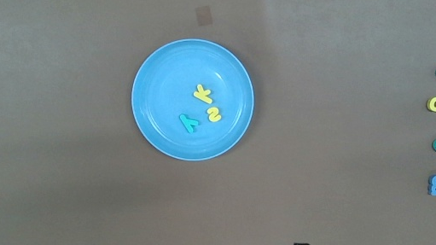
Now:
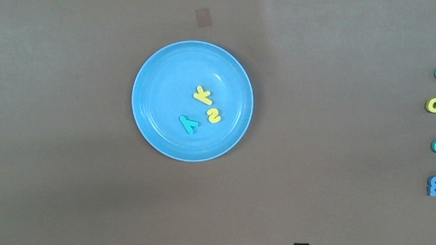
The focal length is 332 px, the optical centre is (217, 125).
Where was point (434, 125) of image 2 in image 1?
out of view
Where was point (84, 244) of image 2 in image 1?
[84, 244]
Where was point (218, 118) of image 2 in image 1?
[219, 117]
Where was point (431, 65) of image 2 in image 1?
[432, 63]
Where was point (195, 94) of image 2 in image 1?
[195, 92]
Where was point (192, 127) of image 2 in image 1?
[192, 126]
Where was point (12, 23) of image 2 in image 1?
[11, 21]
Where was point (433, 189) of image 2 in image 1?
[434, 189]
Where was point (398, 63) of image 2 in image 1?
[400, 62]
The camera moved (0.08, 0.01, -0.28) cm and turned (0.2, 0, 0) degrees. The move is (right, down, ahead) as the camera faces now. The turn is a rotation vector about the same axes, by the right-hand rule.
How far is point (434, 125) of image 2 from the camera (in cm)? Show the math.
Same point in image 1: out of view, so can't triangulate
Estimated depth ~ 56.9 cm
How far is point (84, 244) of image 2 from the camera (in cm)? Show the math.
Same point in image 1: (84, 244)
Lens distortion: small
Without the rotation = (84, 244) rotated by (-0.2, 0, 0) degrees = (84, 245)
Parallax in y = 245 - 244 = 1 px, too small to triangulate
Estimated depth ~ 60.2 cm
